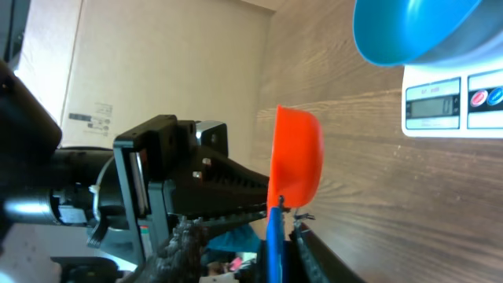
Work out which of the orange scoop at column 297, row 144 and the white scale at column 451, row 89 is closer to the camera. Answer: the orange scoop
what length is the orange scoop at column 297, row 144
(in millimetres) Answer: approximately 54 mm
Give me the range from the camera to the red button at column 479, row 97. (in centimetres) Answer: approximately 25.1 cm
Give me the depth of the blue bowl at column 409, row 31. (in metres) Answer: approximately 0.310 m
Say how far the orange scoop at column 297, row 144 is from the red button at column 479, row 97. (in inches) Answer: approximately 9.4 in
